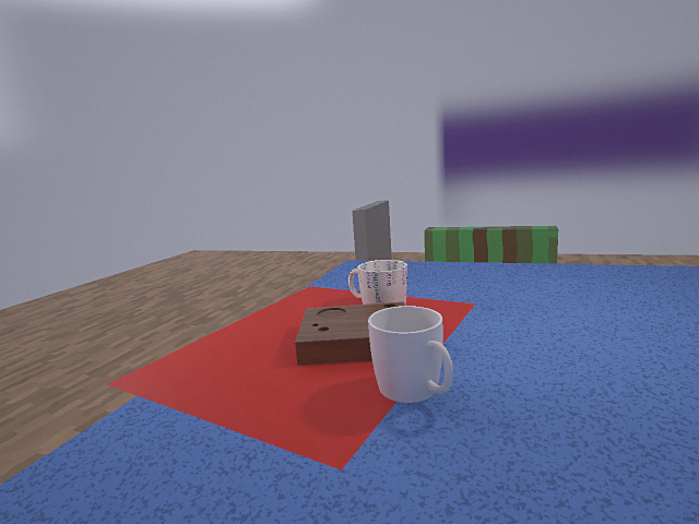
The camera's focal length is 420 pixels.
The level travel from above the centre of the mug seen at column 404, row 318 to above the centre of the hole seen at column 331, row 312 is 22.4 centimeters.
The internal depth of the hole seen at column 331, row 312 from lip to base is 0.4 centimeters.
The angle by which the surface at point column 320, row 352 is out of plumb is 0 degrees.
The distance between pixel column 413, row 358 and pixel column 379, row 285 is 30.0 centimeters.
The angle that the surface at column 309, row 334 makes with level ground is 0 degrees.
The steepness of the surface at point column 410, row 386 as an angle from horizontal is 81 degrees.
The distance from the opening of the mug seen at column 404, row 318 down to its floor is 9.0 centimeters.
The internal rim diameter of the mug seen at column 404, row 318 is 8.7 centimeters.
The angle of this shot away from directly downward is 77 degrees.
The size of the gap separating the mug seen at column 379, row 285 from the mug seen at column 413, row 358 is 20.5 centimeters.
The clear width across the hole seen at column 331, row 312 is 5.1 centimeters.
